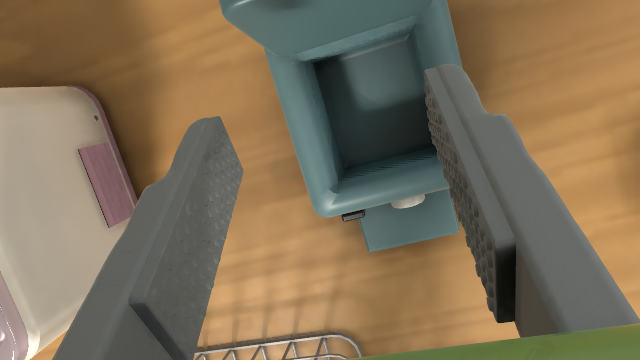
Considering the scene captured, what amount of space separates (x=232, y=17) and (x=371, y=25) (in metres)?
0.088

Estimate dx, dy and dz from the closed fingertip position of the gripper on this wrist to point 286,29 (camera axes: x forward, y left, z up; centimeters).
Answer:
(6.5, 1.8, 4.9)

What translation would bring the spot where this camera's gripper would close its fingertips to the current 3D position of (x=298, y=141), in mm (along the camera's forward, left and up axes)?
(132, 15, 2)

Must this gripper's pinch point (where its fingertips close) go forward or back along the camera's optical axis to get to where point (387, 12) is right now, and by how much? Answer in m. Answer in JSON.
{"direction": "forward", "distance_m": 0.080}

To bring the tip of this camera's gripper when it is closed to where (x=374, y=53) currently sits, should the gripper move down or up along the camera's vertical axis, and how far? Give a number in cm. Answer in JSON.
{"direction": "up", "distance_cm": 6.5}

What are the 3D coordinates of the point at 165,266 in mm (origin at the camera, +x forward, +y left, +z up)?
(91, 31, -18)

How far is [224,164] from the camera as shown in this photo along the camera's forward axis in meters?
0.132

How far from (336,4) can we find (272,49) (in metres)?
0.052

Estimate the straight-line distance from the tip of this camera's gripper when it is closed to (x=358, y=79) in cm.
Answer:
17.7

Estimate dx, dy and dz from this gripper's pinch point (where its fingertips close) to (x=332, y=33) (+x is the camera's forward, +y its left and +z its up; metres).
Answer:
(0.090, -0.004, 0.055)

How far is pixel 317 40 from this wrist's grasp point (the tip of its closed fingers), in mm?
109

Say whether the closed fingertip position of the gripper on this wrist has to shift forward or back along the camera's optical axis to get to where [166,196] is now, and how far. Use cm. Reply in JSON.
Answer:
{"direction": "back", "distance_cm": 3.9}

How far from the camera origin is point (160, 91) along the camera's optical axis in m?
0.355

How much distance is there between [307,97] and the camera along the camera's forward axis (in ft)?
0.897

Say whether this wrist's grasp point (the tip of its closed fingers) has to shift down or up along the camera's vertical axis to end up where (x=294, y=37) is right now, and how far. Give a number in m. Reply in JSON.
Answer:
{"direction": "up", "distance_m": 0.050}

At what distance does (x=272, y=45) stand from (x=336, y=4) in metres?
0.046

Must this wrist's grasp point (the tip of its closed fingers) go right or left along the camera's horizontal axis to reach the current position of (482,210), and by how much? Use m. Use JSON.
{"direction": "right", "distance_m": 0.026}

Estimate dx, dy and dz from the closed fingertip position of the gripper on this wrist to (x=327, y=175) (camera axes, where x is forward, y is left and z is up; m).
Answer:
(0.136, -0.003, -0.019)

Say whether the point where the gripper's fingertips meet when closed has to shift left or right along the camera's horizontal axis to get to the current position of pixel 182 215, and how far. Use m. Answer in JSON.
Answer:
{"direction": "left", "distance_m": 0.033}

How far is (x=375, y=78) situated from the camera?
311 mm
